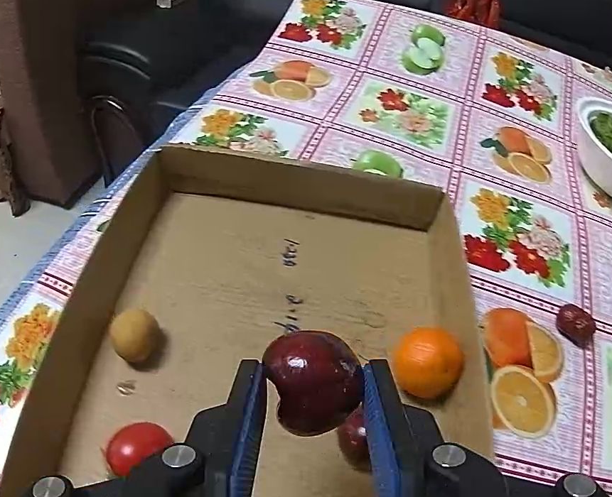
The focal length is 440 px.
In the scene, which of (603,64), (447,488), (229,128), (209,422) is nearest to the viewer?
(447,488)

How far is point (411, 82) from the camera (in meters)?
0.451

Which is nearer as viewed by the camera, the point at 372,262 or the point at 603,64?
the point at 372,262

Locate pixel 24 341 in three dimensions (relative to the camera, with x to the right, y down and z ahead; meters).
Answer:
(-0.168, 0.054, 0.218)

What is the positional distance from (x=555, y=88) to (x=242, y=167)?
0.407 meters

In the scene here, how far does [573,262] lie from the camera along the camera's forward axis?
11.96 inches

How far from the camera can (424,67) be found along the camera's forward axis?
0.460 metres

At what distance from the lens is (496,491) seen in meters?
0.065

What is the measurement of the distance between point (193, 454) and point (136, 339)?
14.3 cm

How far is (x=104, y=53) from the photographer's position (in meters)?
1.110

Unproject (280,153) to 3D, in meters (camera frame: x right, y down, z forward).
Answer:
(-0.021, -0.080, 0.360)

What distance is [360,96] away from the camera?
43.1 centimetres

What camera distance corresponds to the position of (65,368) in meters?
0.191

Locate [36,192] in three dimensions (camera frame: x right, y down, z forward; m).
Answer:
(-0.965, -0.208, 1.352)

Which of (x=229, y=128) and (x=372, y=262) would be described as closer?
(x=372, y=262)

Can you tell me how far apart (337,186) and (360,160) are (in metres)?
0.075

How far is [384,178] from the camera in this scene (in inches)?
11.39

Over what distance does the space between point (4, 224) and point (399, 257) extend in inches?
61.95

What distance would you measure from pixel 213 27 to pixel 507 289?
137.3 cm

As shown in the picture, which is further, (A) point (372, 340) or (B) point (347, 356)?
(A) point (372, 340)

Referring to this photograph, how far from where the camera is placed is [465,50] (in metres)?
0.466

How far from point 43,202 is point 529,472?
65.50 inches

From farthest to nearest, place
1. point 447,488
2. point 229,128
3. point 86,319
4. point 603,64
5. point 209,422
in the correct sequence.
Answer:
point 603,64 > point 229,128 > point 86,319 > point 209,422 > point 447,488
